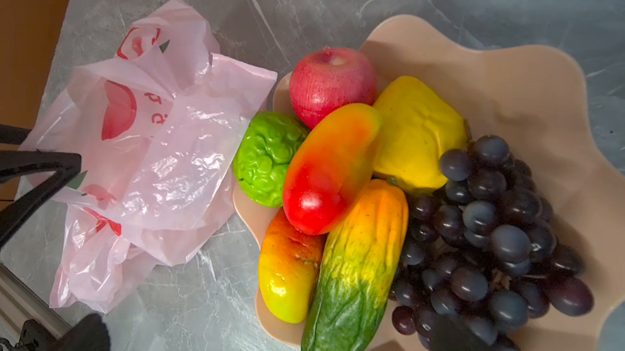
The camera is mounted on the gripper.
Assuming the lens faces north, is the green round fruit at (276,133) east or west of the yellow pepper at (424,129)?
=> west
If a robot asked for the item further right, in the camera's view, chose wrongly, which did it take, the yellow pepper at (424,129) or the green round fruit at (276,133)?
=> the green round fruit
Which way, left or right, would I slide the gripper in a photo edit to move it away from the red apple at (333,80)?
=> left
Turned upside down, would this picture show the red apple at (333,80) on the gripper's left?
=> yes
